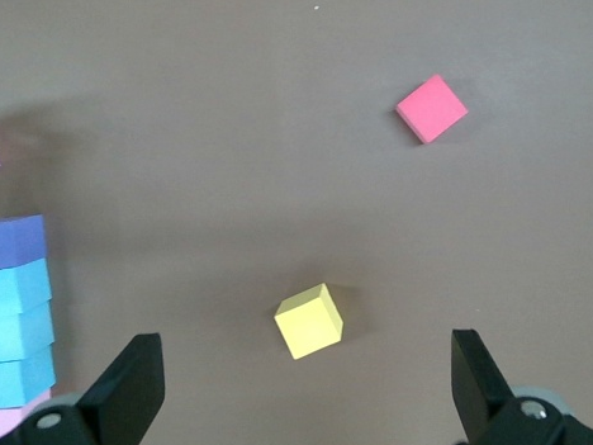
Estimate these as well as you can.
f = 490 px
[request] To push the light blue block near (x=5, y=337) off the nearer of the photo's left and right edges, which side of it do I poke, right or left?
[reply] Right
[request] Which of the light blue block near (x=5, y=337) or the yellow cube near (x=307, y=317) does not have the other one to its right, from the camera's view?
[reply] The yellow cube
